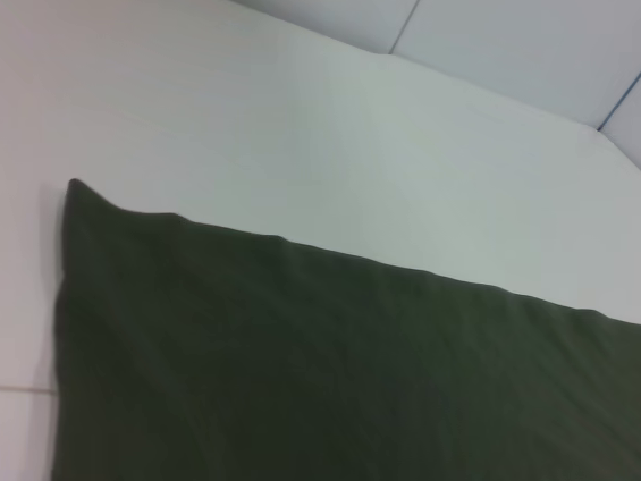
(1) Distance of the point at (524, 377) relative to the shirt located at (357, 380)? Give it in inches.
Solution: About 5.1 in apart.
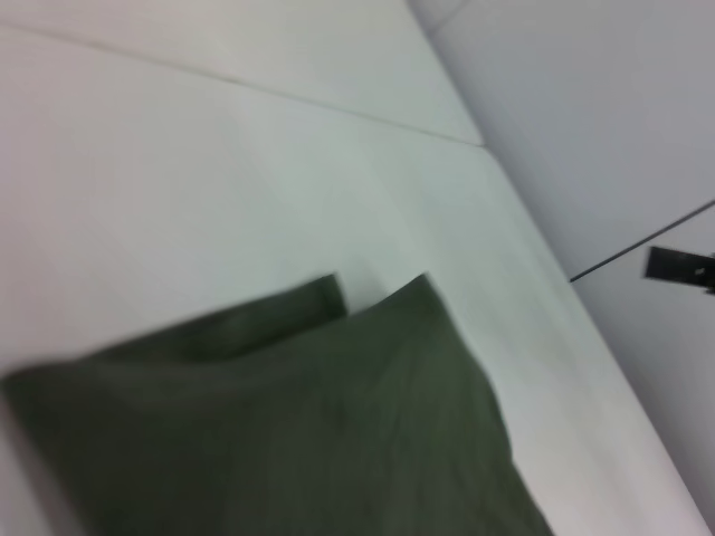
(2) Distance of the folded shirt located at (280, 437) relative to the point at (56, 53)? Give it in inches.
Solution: About 9.3 in apart.
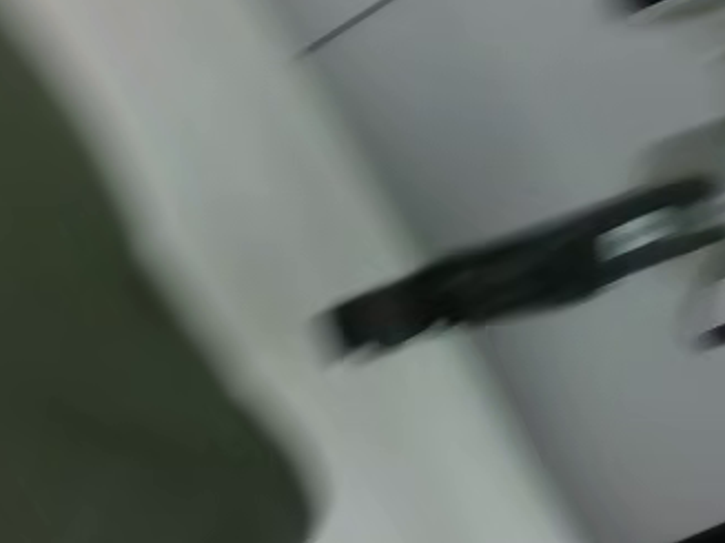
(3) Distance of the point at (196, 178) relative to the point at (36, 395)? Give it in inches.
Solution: About 10.1 in apart.
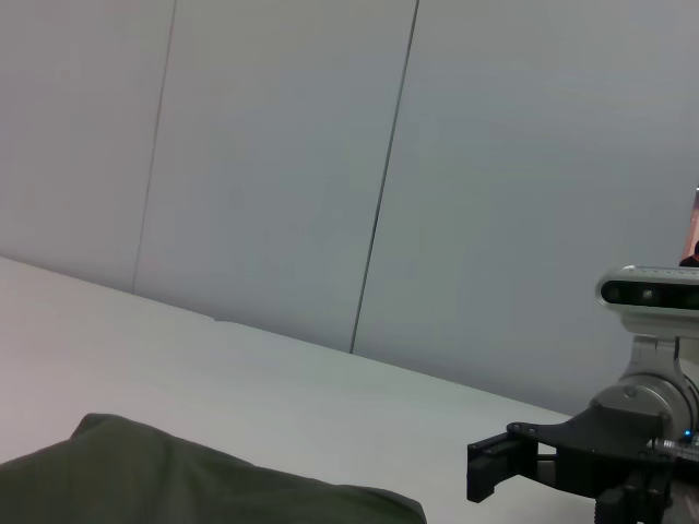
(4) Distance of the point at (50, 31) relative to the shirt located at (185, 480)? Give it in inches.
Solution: About 36.8 in apart.
